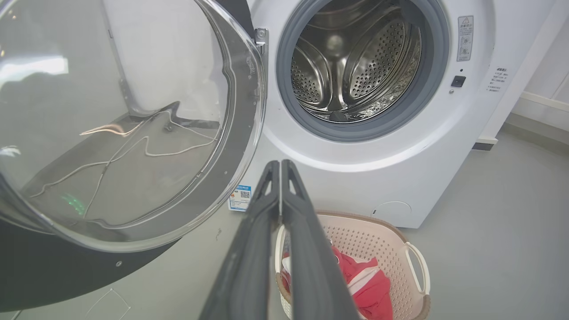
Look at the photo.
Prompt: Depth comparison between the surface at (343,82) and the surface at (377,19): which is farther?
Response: the surface at (343,82)

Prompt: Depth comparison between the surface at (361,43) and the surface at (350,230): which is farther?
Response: the surface at (361,43)

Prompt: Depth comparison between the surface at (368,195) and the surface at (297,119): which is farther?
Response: the surface at (368,195)

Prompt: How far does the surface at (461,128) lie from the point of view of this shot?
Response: approximately 0.474 m

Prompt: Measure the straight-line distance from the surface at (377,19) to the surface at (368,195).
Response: approximately 0.562 m

